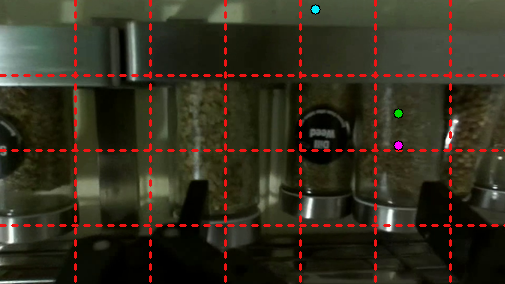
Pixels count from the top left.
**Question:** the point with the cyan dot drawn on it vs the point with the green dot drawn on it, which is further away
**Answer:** point with the cyan dot drawn on it

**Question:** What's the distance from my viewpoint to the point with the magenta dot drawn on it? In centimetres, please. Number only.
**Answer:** 19.3

